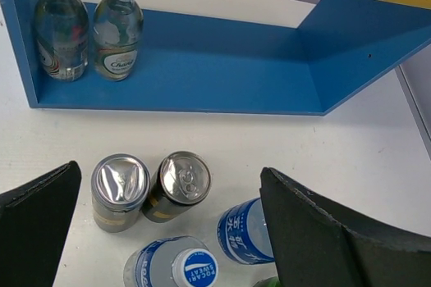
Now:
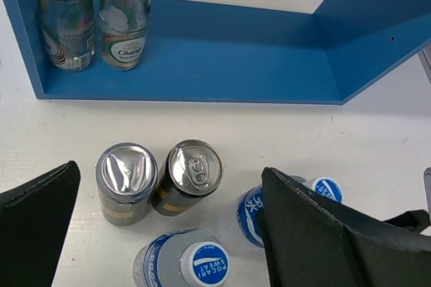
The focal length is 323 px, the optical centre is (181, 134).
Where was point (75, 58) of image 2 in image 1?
[69, 69]
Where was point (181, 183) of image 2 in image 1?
[171, 192]
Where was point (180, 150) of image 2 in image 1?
[171, 161]
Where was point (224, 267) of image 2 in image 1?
[213, 272]
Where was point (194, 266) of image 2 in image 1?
[186, 271]
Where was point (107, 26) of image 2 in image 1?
[100, 39]
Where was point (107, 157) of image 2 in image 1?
[102, 168]
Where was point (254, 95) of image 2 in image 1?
[240, 106]
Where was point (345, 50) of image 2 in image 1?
[326, 64]
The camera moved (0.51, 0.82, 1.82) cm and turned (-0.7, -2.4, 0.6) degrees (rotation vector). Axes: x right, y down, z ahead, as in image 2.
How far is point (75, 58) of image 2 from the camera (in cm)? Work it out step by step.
Match in image 1: (69, 69)
Lens distortion: small
With the camera's turn undone = (69, 69) rotated by (0.7, 2.4, -0.6) degrees = (83, 67)
Shift in y = 67 - 58 = 9 px, too small to triangulate
Estimated depth ≈ 42.9 cm
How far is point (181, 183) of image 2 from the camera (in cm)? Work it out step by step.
Match in image 1: (171, 192)
Lens distortion: small
With the camera's turn undone = (171, 192) rotated by (0.7, 2.4, -0.6) degrees = (185, 188)
Shift in y = 188 - 183 = 5 px, too small to triangulate
Estimated depth ≈ 29.6 cm
